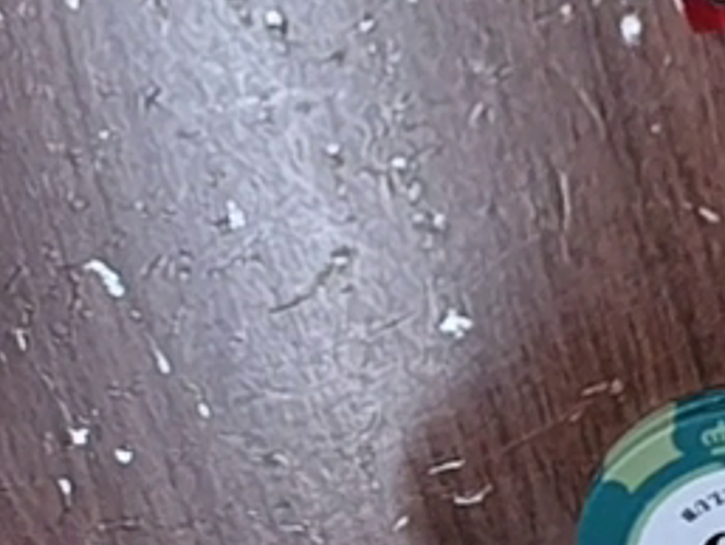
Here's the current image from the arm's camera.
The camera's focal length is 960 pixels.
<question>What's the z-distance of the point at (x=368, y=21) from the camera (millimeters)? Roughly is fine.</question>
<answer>103mm, roughly.</answer>
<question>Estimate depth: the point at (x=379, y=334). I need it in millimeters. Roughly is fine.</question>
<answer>I'd say 113mm.</answer>
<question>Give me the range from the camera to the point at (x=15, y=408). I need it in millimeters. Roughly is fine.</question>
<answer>Its depth is about 134mm.</answer>
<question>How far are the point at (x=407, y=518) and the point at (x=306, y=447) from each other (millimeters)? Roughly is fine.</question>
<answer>Looks like 16mm.</answer>
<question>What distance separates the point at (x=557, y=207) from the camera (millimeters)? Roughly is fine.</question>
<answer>Depth: 102mm.</answer>
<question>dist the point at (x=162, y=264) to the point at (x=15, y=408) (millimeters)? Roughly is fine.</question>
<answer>Roughly 36mm.</answer>
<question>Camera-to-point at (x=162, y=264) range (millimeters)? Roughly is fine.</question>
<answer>Somewhere near 120mm.</answer>
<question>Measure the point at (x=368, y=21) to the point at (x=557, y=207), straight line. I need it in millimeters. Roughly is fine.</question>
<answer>About 29mm.</answer>
